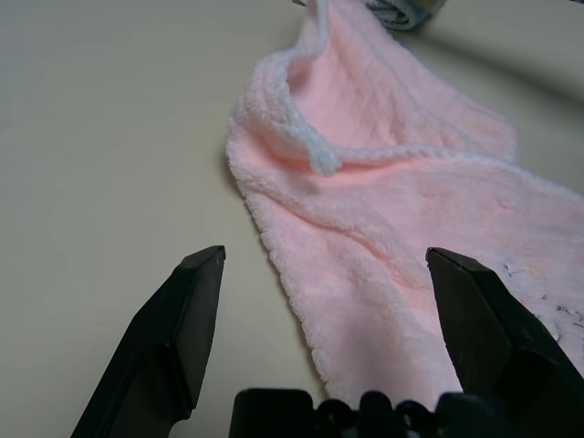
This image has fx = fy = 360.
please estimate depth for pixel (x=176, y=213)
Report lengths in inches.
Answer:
8.3in
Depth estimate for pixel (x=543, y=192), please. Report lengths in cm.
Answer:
25.0cm
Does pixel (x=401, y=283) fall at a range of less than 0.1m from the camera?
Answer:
no
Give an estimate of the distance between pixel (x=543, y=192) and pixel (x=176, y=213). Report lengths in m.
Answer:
0.248m
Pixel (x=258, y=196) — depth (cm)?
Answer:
21.8cm
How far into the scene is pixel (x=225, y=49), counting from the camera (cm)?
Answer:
35.0cm
